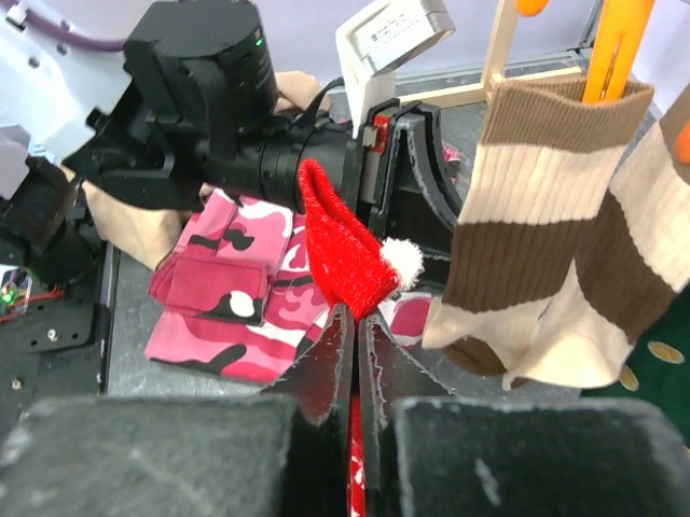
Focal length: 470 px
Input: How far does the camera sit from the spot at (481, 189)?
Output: 6.3 inches
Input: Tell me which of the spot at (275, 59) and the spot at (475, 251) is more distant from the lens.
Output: The spot at (275, 59)
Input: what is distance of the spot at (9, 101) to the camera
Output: 10.8 inches
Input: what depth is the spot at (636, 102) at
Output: 5.6 inches
